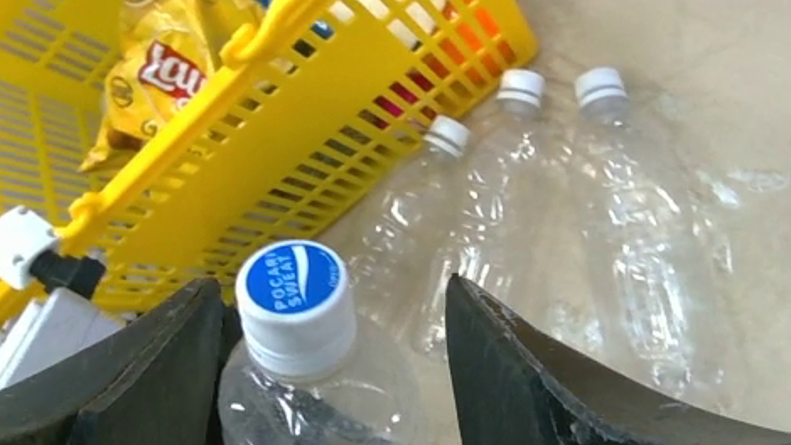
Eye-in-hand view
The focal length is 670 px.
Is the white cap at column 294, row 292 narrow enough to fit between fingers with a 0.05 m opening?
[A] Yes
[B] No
A
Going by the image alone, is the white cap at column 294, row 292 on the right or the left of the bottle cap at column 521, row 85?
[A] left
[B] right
A
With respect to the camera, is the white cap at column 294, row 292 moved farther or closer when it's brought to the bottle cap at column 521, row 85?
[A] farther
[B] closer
A
